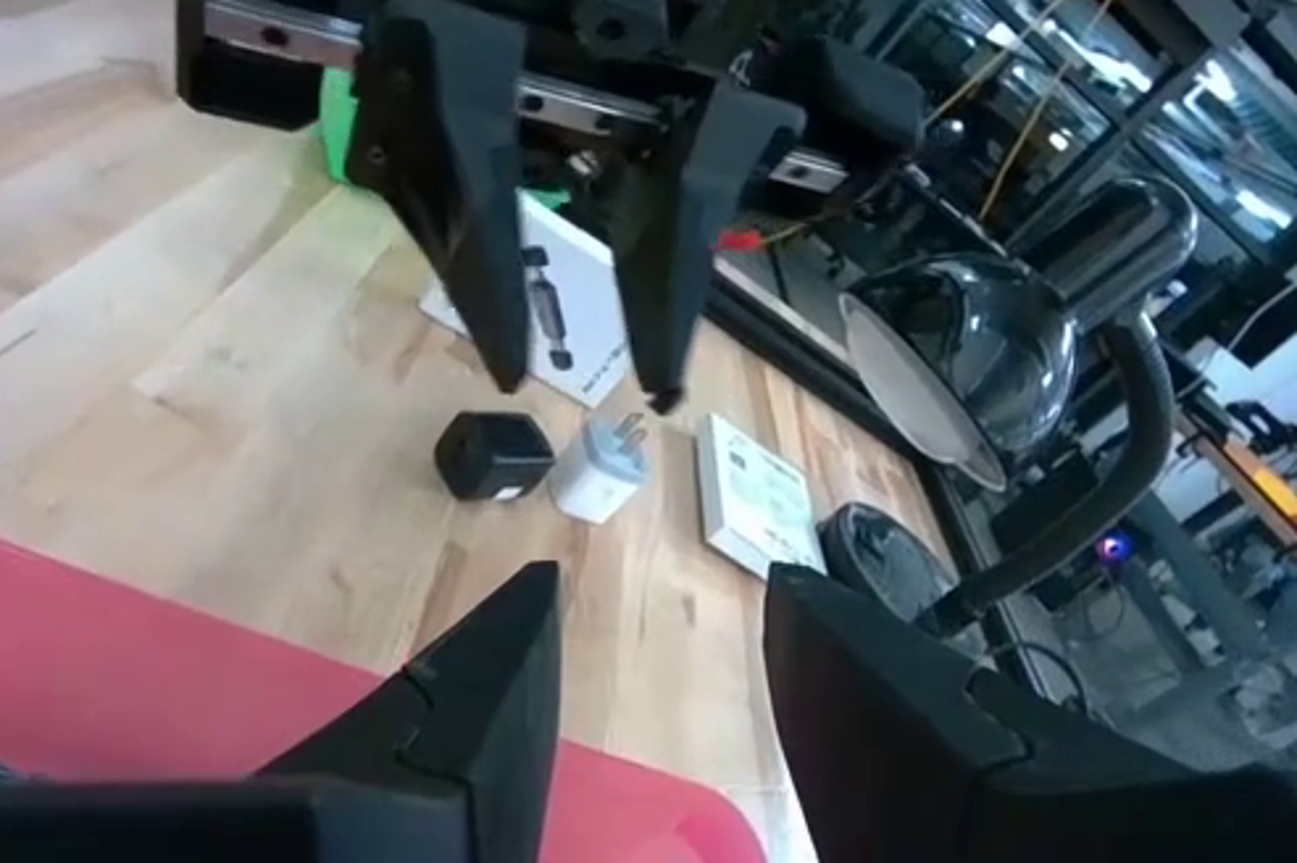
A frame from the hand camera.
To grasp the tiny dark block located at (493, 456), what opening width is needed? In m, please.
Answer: 0.051m
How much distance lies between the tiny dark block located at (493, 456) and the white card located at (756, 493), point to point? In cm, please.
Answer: 20.3cm
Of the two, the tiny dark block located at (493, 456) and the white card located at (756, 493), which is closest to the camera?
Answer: The tiny dark block
